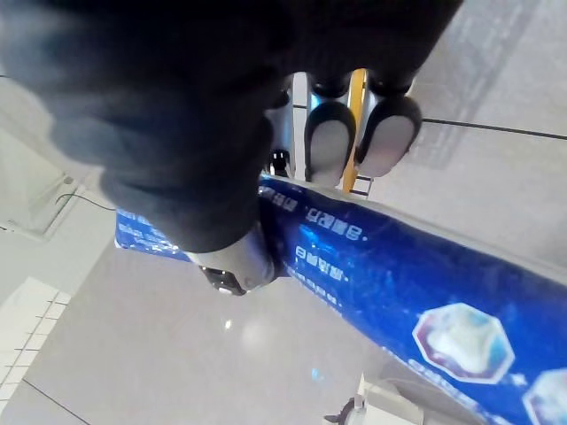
Question: How far is the point at x=492, y=127 from me, looking through this camera?
A. 28.3 inches B. 13.9 inches
Answer: B

Question: How far is the point at x=385, y=26 from me, looking through this camera?
A. 2.4 inches B. 1.5 inches
Answer: A

Question: How far is the tube at x=382, y=265 from me, looking through this camera?
A. 6.1 inches B. 12.2 inches C. 3.0 inches
Answer: C

Question: How far is the point at x=465, y=282 from me, looking through this camera?
A. 2.6 inches B. 1.3 inches
Answer: A

Question: How far is the point at x=213, y=127 from me, looking through this camera?
A. 1.4 inches B. 2.0 inches C. 1.0 inches
Answer: B

